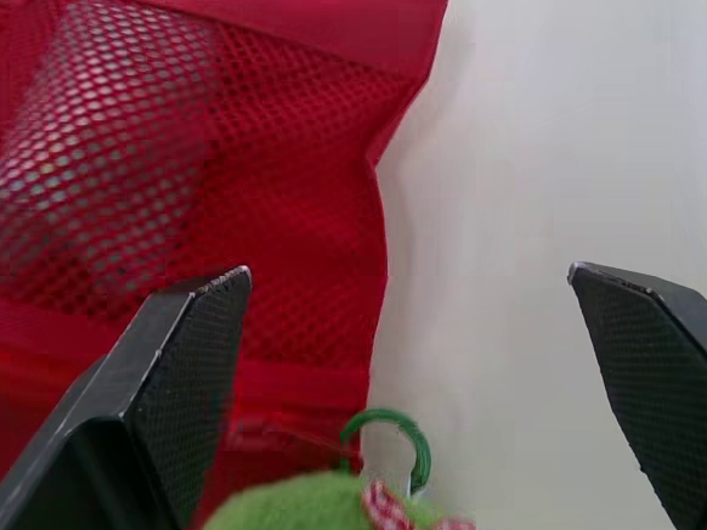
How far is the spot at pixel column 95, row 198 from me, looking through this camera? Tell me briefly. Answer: I'd say 138 millimetres.
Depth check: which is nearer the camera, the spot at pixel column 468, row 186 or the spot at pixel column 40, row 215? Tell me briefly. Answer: Pretty sure it's the spot at pixel column 40, row 215.
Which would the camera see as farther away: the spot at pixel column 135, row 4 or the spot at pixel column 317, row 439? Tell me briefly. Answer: the spot at pixel column 135, row 4
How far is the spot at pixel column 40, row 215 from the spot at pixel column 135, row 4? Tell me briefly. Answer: ~76 millimetres
